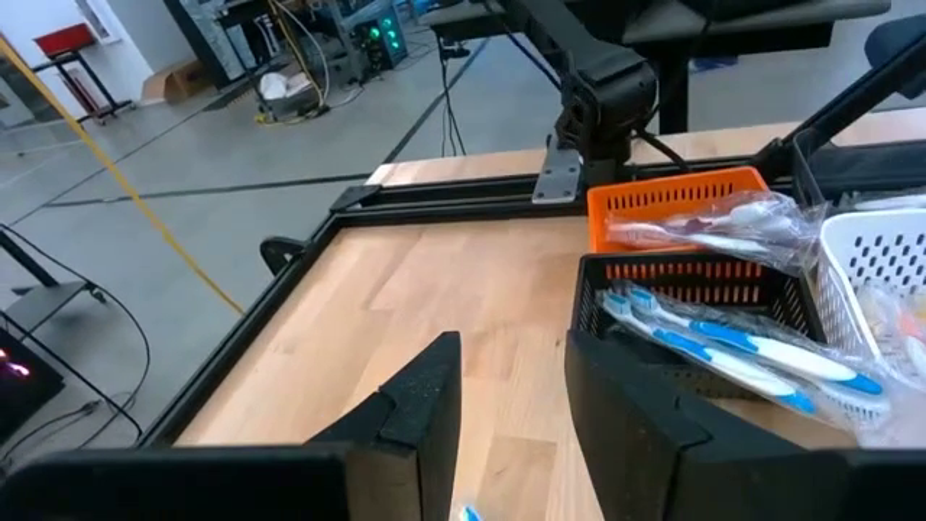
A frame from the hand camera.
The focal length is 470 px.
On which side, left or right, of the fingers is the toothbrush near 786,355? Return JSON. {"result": "right"}
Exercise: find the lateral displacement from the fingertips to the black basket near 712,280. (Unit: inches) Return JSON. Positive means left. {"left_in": -7.1}
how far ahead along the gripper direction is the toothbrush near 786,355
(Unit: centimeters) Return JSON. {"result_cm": 13.5}
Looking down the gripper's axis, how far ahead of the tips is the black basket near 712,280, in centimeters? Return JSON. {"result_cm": 24.2}
